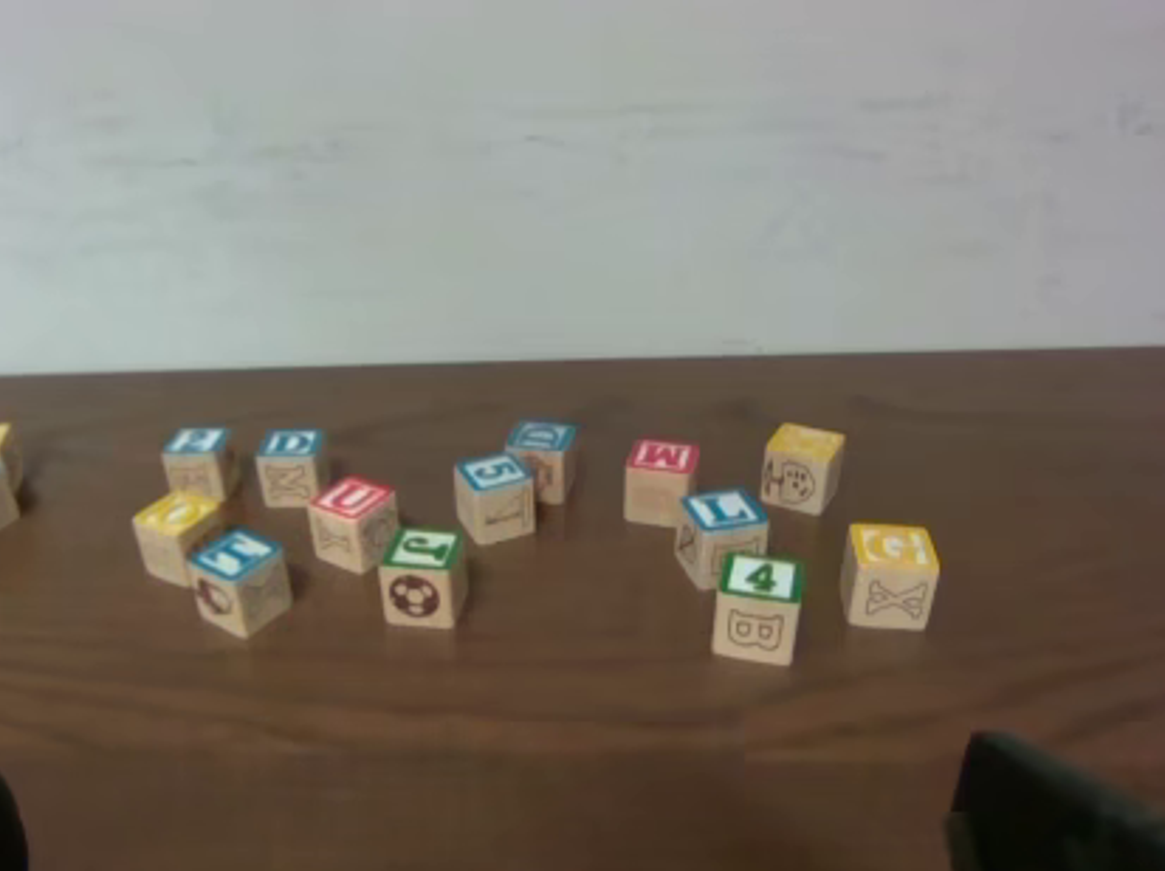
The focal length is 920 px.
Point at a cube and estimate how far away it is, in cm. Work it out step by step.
Location: (884, 582)
Edge pixels: (889, 525), (889, 627)
Apparent size = 627 - 525 = 102 px
True size ≈ 4.0 cm
Distance = focal length × true size / apparent size = 920 × 4.0 / 102 = 36.1 cm
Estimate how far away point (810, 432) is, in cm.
44.1
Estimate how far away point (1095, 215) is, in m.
0.55
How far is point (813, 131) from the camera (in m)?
0.54
